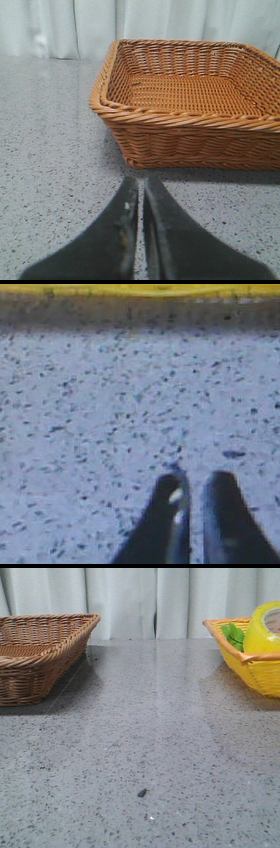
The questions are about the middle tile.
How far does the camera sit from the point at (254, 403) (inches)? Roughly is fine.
~7 in

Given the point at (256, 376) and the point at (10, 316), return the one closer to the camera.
the point at (256, 376)

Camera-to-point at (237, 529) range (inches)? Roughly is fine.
~4 in

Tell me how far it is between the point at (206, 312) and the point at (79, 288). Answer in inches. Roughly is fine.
~2 in

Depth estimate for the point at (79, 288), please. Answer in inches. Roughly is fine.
~9 in

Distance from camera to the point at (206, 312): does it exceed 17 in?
no

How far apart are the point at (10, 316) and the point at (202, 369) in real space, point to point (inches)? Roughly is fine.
~3 in

